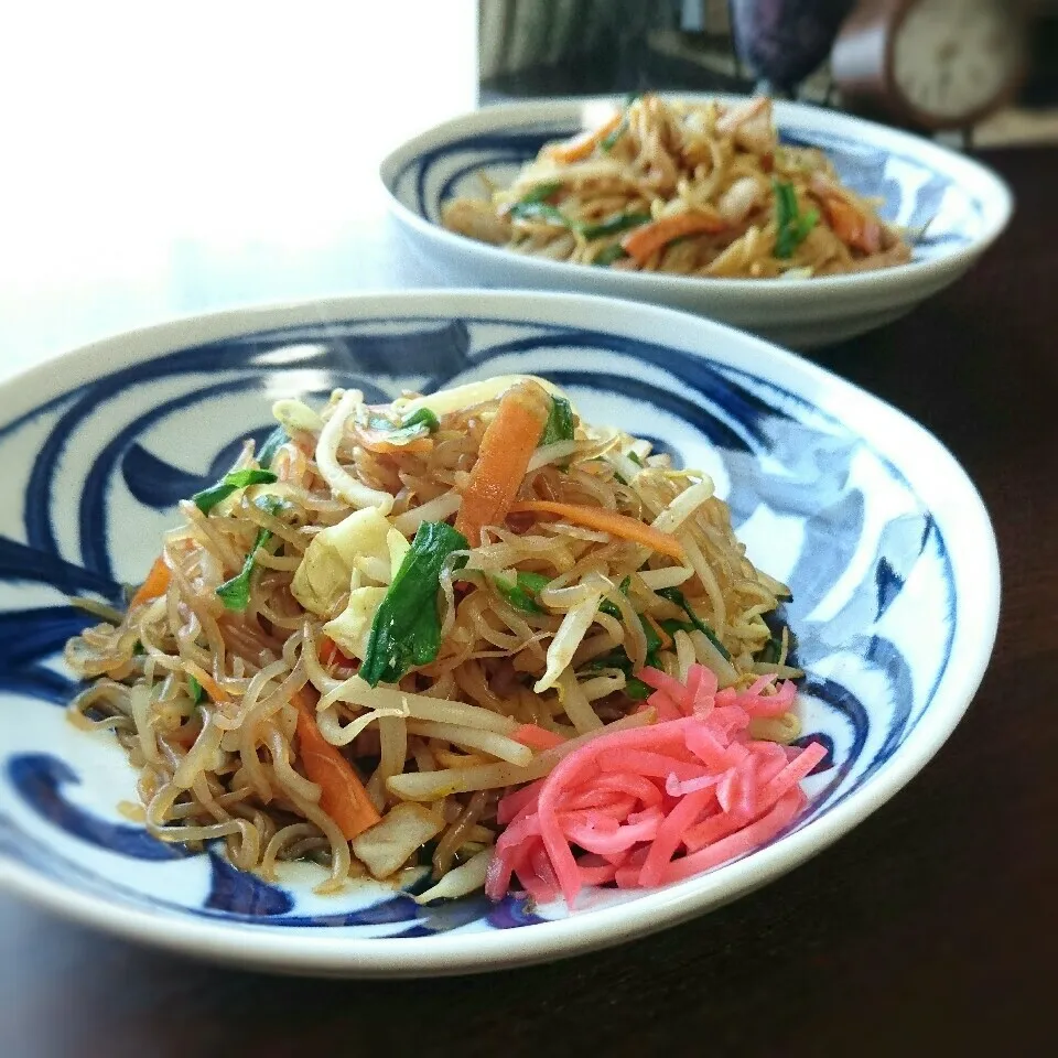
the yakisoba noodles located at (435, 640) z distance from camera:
0.346 metres
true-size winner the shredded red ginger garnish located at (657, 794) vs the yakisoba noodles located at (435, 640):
The yakisoba noodles
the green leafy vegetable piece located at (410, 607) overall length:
0.037 metres
